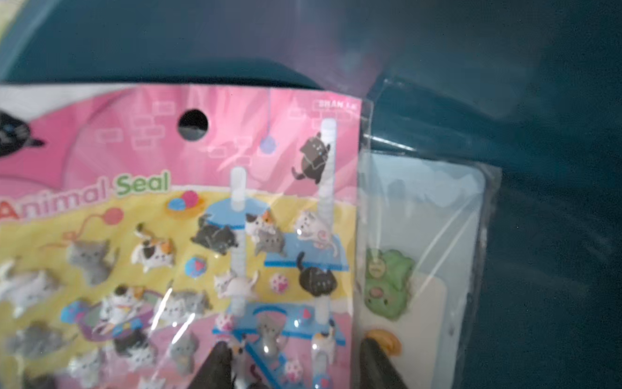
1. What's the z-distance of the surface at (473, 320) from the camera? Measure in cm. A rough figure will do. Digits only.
10
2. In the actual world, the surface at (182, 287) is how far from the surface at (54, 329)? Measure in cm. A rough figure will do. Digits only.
4
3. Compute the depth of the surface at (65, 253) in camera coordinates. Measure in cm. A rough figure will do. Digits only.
9
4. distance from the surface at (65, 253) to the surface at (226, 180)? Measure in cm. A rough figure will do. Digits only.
5
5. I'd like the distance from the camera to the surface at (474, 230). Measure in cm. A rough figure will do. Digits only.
10
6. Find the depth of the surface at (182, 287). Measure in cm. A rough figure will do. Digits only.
9
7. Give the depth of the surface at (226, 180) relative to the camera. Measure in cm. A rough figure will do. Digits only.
9
